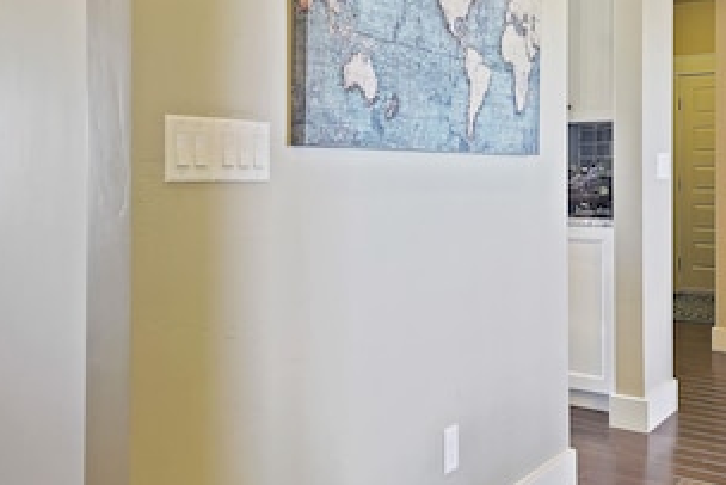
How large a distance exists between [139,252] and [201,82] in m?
0.35

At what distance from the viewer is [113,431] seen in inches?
55.5

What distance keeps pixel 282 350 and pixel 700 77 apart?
22.6 ft

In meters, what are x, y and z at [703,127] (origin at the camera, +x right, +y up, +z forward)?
(3.11, 1.08, 7.64)

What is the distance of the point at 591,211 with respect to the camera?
4265 millimetres

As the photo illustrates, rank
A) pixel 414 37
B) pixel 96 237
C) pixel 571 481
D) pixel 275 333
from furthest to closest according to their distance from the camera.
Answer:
pixel 571 481
pixel 414 37
pixel 275 333
pixel 96 237

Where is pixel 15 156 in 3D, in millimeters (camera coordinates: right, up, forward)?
(-766, 189, 1690)

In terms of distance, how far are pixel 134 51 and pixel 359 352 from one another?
0.90 metres

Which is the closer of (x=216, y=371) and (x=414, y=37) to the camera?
(x=216, y=371)

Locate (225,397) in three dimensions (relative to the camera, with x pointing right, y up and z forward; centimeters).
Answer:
(-27, -30, 157)

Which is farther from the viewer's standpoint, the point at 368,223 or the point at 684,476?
the point at 684,476

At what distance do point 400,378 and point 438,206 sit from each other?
482mm

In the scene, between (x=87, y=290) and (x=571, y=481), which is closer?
(x=87, y=290)

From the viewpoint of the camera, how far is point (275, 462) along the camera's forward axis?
5.56ft

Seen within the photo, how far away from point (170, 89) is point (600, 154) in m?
3.54

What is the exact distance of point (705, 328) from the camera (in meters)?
6.53

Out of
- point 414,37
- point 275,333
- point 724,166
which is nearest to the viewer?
point 275,333

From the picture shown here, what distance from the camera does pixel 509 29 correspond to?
2.52m

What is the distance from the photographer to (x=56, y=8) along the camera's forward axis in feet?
5.18

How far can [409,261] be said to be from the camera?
210 centimetres

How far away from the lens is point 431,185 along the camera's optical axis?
219cm

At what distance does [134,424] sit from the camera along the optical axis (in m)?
1.40

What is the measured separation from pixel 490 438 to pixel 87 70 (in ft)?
5.44
